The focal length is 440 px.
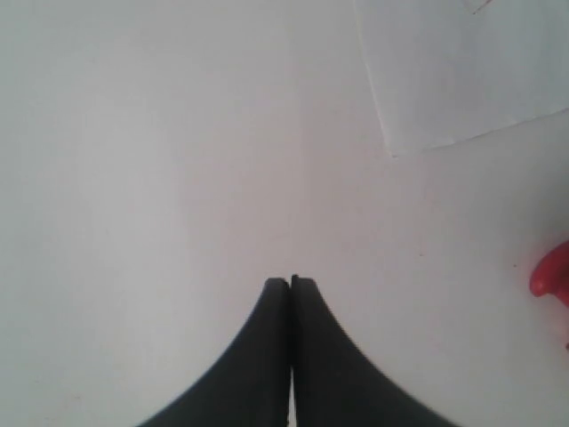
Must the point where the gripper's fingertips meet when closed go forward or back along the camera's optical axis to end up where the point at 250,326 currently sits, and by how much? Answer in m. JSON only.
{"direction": "back", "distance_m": 0.030}

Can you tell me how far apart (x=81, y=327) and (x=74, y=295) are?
1.3 cm

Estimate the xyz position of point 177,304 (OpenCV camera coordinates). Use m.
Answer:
(-0.042, 0.044, 0.175)

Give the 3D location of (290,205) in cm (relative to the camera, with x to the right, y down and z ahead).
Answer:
(0.3, 0.5, 17.0)

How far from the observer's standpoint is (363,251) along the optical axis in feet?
0.566

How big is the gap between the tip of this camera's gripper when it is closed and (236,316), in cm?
6.2

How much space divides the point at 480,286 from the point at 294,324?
0.113 meters

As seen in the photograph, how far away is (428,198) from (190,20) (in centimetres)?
11.1

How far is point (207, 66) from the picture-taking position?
6.36 inches

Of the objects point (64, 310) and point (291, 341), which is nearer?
point (291, 341)

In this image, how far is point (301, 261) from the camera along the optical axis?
17.3 cm

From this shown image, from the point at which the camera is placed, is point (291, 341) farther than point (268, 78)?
No

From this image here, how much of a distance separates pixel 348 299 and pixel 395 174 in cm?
5.3

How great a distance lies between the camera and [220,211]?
0.169 m

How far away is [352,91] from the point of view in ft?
0.537

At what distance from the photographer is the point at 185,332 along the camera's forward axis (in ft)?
0.580

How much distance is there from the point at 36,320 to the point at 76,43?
10.8 centimetres

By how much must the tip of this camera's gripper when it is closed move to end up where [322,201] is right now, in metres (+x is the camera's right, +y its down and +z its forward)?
(0.014, -0.029, 0.050)

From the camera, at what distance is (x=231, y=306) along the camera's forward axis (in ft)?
0.575

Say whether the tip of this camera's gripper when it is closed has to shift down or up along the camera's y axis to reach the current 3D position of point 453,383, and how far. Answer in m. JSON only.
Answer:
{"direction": "down", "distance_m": 0.046}

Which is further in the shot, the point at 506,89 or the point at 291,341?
the point at 506,89

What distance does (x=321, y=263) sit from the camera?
0.173 metres

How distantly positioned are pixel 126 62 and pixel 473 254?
0.495 feet

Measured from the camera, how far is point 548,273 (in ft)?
0.547

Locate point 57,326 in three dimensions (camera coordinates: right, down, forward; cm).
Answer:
(-8.9, 5.3, 17.5)
